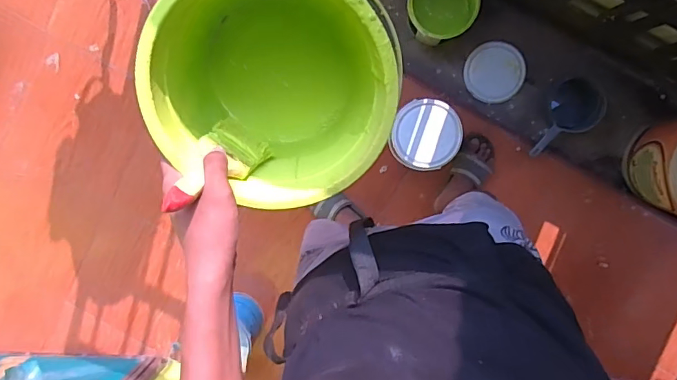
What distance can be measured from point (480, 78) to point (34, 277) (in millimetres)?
1658

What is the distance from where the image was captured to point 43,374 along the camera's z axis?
1.359 meters

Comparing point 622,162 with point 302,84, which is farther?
point 622,162

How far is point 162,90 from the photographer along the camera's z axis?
440mm

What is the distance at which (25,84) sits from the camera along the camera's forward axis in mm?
1546

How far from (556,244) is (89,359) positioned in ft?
4.916

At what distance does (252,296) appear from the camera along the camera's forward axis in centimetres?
160.5

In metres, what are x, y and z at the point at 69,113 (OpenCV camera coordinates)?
(-0.888, -0.254, 1.552)

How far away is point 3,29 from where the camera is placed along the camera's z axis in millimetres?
1527

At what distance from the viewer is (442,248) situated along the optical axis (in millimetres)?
521

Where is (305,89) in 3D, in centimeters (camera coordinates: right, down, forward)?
(-4.5, -13.9, 65.3)

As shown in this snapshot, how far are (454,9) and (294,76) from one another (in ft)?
2.728

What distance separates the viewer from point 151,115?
422 millimetres

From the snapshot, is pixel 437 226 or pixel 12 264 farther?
pixel 12 264

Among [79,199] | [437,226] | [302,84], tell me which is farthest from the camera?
[79,199]

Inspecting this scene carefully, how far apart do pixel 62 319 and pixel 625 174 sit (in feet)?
6.415

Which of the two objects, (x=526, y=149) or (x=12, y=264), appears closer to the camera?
(x=526, y=149)

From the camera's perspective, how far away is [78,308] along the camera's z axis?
1.676 m

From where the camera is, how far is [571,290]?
150.2 cm

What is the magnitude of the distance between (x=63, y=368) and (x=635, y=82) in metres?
1.882

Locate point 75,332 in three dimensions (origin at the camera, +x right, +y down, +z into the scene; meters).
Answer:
(-0.947, 0.513, 1.693)

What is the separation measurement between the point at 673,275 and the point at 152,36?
5.507ft

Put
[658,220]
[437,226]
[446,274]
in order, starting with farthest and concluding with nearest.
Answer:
[658,220] > [437,226] > [446,274]
